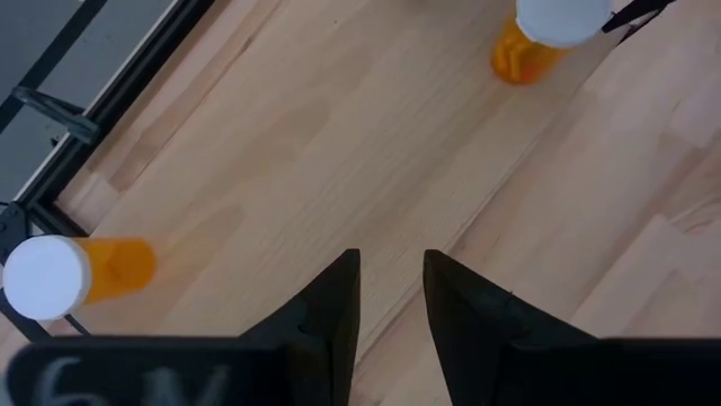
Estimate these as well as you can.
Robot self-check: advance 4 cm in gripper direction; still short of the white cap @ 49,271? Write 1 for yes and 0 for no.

1

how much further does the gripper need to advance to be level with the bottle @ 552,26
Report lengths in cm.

Around 10.2 cm forward.

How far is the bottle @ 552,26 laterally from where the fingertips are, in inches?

3.3 in right to line up with the bottle @ 552,26.

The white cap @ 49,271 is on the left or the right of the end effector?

Left, that's it.

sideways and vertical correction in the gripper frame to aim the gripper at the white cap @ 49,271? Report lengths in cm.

In the tool frame, pointing the fingers straight at the white cap @ 49,271 calls for a shift of 17.7 cm left and 4.3 cm down.

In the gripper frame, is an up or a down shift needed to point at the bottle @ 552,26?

In the end effector's frame, pointing straight at the bottle @ 552,26 requires the gripper to move up.

